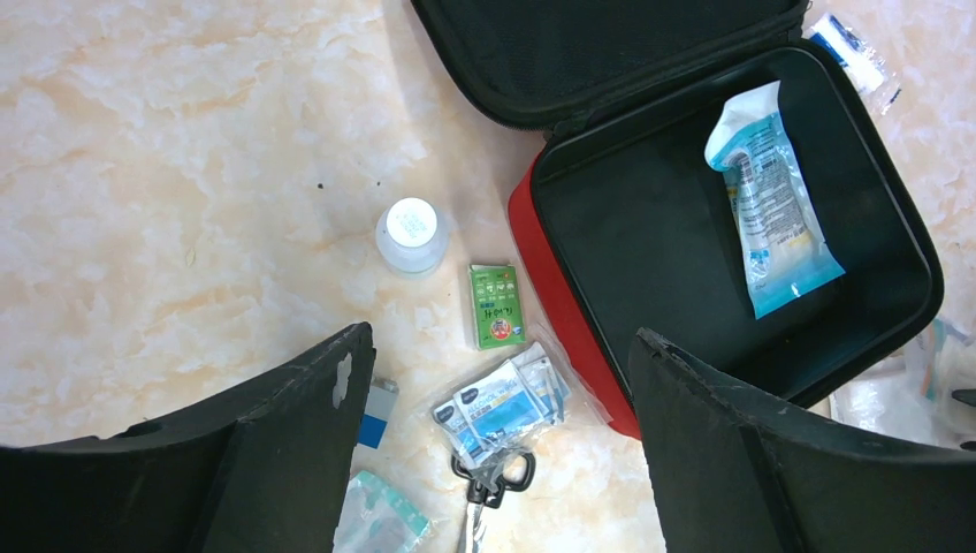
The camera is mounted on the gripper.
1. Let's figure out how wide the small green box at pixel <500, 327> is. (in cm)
3.4 cm
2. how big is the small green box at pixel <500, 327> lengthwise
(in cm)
5.8 cm
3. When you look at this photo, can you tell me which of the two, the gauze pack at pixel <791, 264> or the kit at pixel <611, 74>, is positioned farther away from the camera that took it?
the gauze pack
